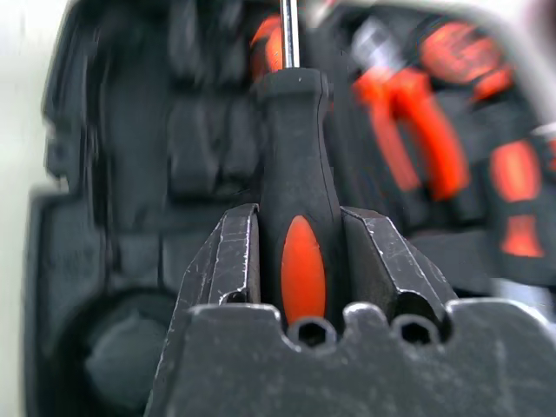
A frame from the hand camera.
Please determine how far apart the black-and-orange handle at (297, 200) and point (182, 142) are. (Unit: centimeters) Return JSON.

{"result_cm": 9.9}

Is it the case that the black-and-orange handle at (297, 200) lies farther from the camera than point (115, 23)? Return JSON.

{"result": false}

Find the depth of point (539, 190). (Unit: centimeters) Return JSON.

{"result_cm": 19.3}

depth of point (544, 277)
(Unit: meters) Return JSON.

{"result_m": 0.180}

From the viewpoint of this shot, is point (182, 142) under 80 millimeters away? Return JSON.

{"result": false}

